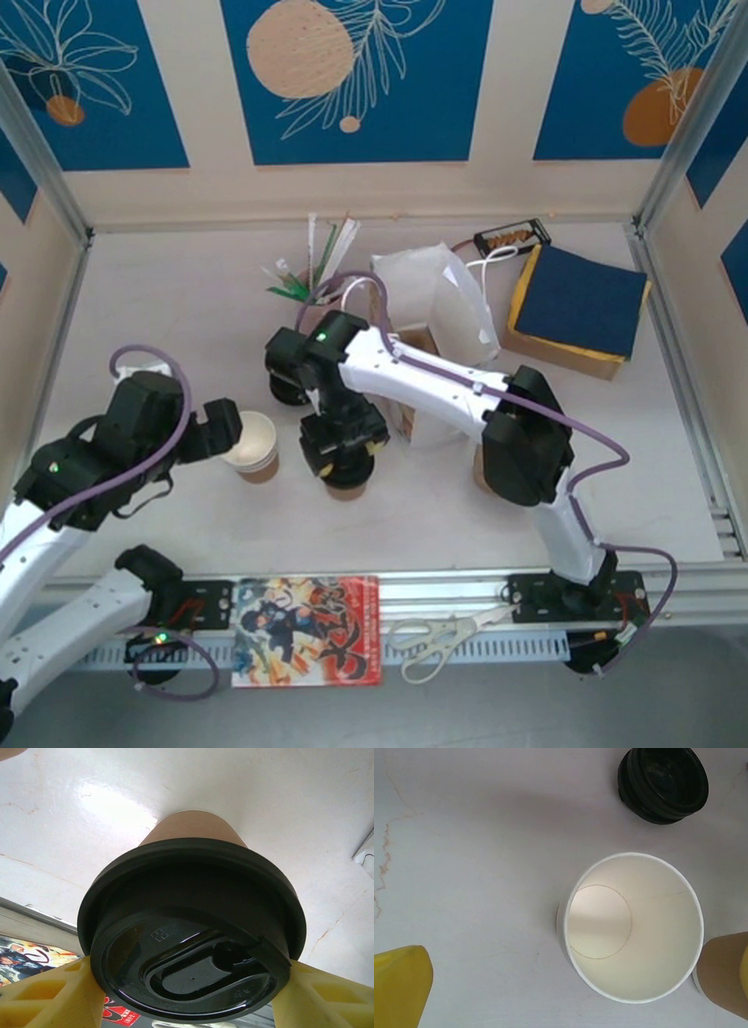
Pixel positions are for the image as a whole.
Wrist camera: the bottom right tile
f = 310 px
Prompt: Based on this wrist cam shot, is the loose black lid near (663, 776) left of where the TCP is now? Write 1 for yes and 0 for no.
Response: 0

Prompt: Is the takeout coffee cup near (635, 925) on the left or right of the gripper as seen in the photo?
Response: right

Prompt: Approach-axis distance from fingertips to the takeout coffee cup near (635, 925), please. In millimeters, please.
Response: 140 millimeters

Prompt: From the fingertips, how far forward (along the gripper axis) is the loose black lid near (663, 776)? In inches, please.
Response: 9.8 inches

